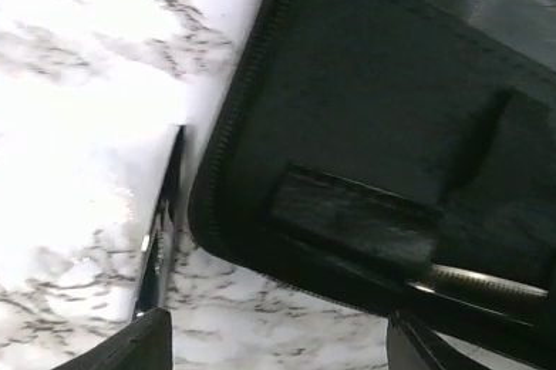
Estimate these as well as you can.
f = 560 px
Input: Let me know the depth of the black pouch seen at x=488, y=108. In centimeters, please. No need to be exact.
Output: Relative to the camera, the black pouch seen at x=488, y=108 sits at a depth of 17 cm.
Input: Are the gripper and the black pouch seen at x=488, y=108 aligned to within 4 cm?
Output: no
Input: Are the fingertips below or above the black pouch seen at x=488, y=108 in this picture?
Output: In the picture, the fingertips are below the black pouch seen at x=488, y=108.
